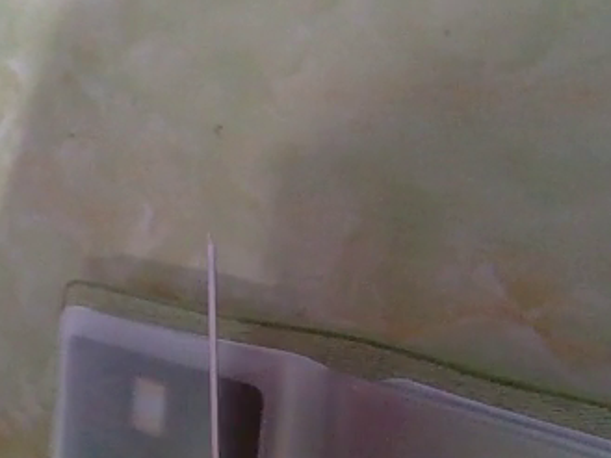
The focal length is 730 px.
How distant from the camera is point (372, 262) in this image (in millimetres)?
134

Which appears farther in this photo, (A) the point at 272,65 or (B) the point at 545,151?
(A) the point at 272,65

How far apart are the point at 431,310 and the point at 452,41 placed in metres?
0.04

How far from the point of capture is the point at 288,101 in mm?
145

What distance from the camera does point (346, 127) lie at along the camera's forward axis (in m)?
0.14

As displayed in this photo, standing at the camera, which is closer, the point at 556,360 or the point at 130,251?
the point at 556,360

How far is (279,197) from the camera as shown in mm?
146

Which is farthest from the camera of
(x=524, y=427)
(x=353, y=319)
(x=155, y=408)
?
(x=155, y=408)

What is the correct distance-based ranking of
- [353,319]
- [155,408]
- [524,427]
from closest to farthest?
[524,427]
[353,319]
[155,408]

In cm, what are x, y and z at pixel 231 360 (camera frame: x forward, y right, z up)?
(14.2, -1.5, -2.6)

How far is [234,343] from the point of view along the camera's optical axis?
5.64 inches

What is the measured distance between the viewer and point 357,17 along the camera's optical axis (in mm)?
137

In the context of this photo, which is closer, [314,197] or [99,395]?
[314,197]

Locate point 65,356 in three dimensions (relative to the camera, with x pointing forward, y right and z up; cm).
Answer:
(17.9, -6.2, -3.3)

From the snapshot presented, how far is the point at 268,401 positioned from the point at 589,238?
0.06 meters

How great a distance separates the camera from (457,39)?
0.415 ft

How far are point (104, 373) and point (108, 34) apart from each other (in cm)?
8.3

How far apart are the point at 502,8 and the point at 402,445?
7.3 centimetres

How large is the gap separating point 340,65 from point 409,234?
1.36 inches

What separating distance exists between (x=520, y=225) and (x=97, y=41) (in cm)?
11.4

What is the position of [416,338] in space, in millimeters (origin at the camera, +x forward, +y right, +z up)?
(128, 19, -19)

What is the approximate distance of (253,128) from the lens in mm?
150

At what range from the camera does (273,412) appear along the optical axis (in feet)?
0.44
